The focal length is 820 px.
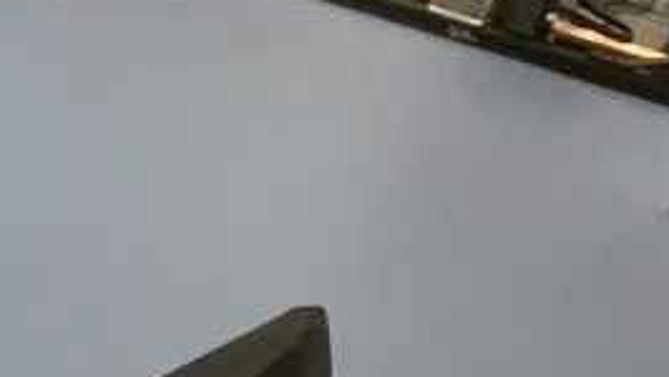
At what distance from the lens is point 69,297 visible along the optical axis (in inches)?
14.54

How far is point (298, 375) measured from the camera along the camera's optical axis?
0.097 meters

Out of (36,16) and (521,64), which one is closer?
(36,16)

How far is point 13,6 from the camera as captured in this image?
2.017 ft

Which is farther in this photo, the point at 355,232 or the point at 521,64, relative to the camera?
the point at 521,64

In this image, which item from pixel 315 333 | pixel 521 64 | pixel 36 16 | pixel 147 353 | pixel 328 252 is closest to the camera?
pixel 315 333

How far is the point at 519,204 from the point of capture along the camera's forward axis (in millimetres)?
522

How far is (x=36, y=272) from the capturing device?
378 mm

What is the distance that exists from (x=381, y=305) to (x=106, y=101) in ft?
0.726

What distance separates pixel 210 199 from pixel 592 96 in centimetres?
43.1

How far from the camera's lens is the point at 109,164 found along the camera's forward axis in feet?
1.523

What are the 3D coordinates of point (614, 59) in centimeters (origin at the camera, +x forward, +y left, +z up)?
(75.3, -26.9, 12.6)

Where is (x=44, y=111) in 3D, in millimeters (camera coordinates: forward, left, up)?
(497, 155, 42)

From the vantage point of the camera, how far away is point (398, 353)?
376mm

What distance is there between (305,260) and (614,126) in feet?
1.228

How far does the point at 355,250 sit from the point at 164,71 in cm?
21.6

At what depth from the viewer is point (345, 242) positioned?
44.4cm

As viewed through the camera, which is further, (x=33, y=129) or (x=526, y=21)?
(x=526, y=21)

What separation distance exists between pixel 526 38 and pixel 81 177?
0.443 meters

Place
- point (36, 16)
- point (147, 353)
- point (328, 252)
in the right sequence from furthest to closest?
point (36, 16) > point (328, 252) > point (147, 353)

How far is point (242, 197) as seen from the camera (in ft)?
1.513

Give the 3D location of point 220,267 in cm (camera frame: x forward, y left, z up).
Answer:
(40.5, 5.1, -3.8)

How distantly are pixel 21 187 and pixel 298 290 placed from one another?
14.1 centimetres
